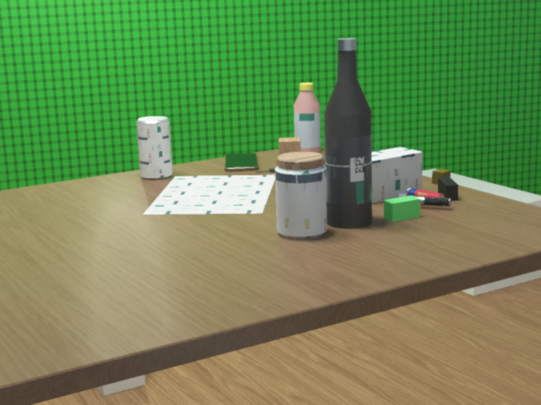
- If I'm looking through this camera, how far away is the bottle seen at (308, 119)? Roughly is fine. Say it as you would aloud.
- seven feet
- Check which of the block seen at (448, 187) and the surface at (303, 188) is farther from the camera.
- the block seen at (448, 187)
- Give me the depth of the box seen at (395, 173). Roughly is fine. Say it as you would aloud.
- five feet
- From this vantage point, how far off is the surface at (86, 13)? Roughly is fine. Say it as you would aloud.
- thirteen feet
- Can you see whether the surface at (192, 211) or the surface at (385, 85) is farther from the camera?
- the surface at (385, 85)
